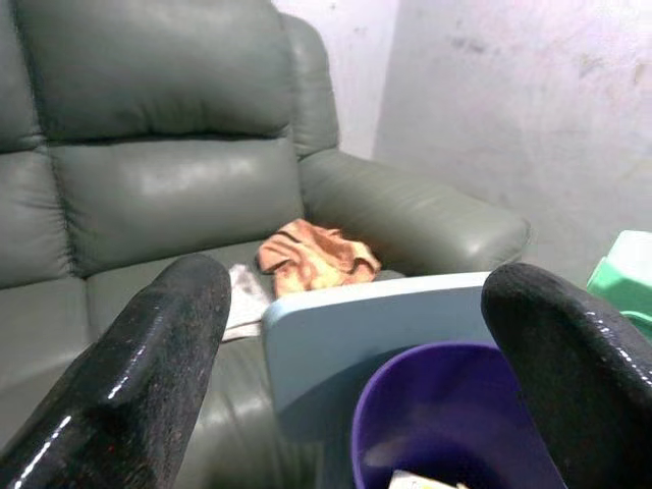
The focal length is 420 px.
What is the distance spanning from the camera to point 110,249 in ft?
2.807

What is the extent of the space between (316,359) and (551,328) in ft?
1.260

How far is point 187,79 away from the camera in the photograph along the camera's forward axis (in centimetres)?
87.6

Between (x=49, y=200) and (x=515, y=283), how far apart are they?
3.181 feet

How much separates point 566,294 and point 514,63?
4.143ft

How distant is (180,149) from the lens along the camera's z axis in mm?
923

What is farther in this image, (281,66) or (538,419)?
(281,66)

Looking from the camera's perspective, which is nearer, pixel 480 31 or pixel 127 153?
pixel 127 153

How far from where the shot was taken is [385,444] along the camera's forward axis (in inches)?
18.84

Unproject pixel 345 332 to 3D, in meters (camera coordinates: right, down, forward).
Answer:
(0.016, 0.093, 0.439)

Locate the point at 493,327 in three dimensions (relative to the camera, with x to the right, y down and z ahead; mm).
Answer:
(39, 20, 100)

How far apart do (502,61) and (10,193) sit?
4.078 feet

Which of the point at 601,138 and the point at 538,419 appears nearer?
the point at 538,419

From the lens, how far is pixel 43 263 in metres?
0.822

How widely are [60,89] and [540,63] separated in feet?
3.702

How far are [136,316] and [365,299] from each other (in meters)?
0.371

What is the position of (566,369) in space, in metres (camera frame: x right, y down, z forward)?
(0.041, 0.022, 0.072)

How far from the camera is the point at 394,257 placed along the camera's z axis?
0.875 meters

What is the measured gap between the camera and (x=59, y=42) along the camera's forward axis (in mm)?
808

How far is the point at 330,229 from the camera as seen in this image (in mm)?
967

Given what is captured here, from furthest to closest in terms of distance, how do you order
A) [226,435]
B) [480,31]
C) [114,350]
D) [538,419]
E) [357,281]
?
[480,31], [357,281], [226,435], [538,419], [114,350]

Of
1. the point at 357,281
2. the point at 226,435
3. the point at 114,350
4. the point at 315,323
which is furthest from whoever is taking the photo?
the point at 357,281

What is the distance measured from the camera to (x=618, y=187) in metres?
0.963
